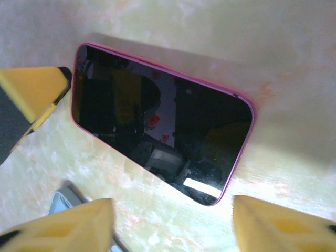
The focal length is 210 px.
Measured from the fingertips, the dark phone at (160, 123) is 2.5 inches away.
